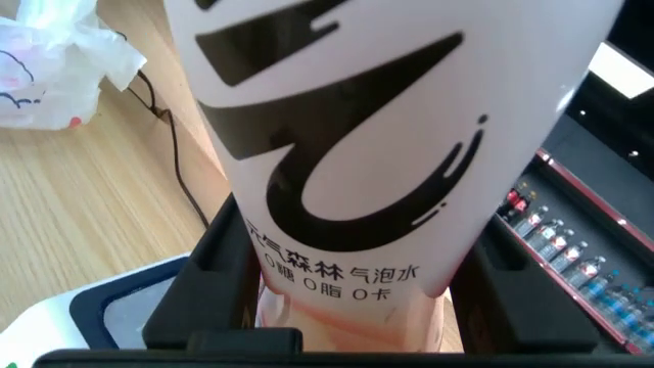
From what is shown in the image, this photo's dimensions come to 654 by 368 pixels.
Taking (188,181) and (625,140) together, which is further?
(625,140)

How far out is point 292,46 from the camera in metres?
0.043

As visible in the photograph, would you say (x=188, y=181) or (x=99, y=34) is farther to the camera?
(x=188, y=181)

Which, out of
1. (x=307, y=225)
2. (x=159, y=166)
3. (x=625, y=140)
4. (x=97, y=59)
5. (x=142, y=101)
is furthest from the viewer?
(x=625, y=140)

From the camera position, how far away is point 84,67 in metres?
0.338

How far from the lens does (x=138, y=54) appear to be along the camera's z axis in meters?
0.404

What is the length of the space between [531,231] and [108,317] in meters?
2.050

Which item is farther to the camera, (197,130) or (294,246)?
(197,130)

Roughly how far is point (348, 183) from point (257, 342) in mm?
34

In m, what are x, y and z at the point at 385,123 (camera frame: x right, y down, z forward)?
(0.009, -0.009, 0.048)

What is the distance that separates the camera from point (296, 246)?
69 mm

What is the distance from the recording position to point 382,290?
76 mm

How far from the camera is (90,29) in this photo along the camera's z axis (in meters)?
0.345

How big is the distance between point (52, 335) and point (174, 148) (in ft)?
1.235

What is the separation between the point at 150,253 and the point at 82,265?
0.061 m

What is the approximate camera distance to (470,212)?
0.063m

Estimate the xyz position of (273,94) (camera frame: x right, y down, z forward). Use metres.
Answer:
(-0.007, -0.013, 0.048)

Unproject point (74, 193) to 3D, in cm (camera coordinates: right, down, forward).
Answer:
(-22.5, 0.8, 29.8)

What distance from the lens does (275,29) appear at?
0.138 ft

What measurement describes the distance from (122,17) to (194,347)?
0.799 metres

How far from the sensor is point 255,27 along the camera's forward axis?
4.2 cm

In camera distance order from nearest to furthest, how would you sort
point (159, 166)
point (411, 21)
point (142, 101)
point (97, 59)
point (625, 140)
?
point (411, 21) < point (97, 59) < point (159, 166) < point (142, 101) < point (625, 140)

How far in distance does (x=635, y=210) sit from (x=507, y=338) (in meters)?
2.328
